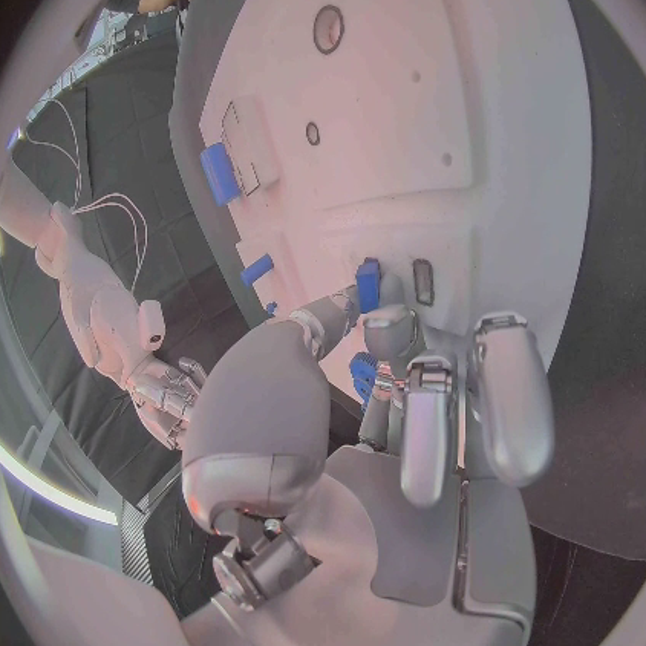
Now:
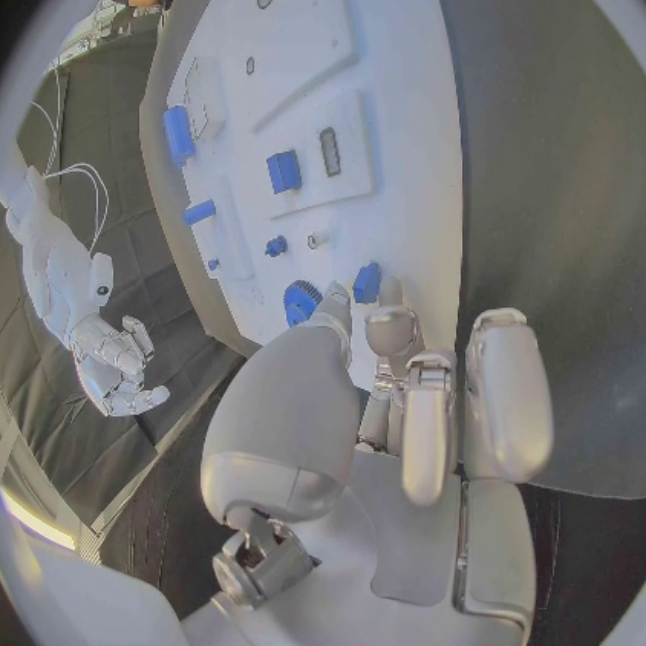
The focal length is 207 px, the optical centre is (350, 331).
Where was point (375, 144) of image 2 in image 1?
[475, 287]
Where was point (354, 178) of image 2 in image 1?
[447, 315]
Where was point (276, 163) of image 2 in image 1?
[360, 280]
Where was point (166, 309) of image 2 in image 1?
[211, 309]
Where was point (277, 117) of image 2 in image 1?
[353, 206]
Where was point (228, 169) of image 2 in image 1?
[287, 229]
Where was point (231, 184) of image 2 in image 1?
[291, 245]
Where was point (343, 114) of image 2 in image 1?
[445, 249]
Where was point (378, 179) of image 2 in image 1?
[472, 318]
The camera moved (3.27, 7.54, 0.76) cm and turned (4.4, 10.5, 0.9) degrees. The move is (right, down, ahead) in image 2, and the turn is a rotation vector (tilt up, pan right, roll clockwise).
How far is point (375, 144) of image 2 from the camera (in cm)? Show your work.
In image 1: (475, 287)
Lens distortion: too large to triangulate
Estimated depth ≈ 10.2 cm
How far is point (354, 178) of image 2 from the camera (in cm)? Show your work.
In image 1: (447, 315)
Lens distortion: too large to triangulate
Estimated depth ≈ 11.3 cm
